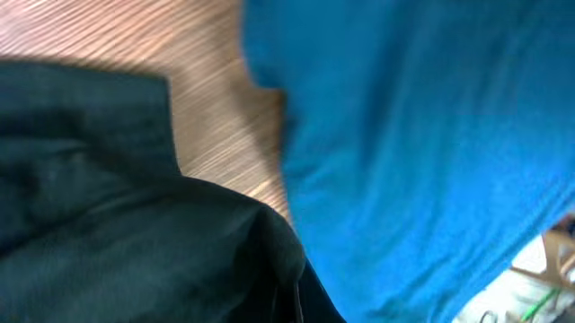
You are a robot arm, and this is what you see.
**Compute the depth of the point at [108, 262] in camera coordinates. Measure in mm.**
185 millimetres

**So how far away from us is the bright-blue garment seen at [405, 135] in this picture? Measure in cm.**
26.3 centimetres

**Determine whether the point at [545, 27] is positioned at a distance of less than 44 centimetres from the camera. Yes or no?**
Yes

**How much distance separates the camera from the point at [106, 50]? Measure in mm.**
180 millimetres

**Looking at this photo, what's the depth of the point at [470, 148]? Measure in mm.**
295 millimetres

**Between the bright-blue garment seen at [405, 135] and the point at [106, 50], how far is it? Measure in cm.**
24.0 centimetres

